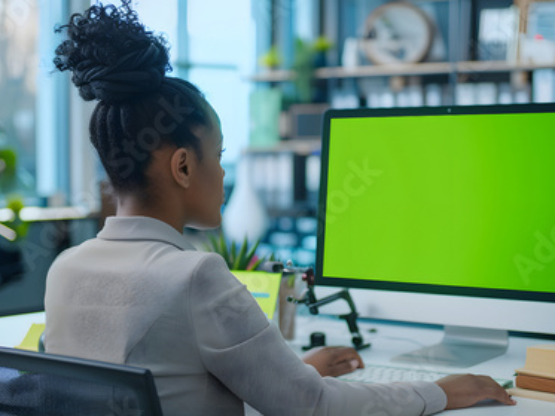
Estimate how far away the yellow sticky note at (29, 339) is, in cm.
152.9
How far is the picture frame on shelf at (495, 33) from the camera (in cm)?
434.4
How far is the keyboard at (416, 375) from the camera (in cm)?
138.5
